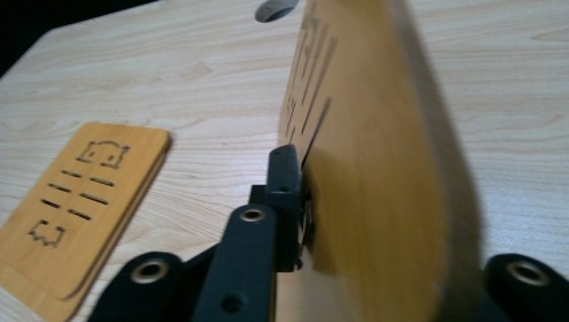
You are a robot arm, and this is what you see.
viewer distance to the point at (77, 298)	19.3 cm
straight-line distance the point at (426, 39) to the point at (192, 232)	20.9 cm
estimated depth of the point at (114, 118)	30.6 cm
the point at (192, 232) camera depth	19.2 cm
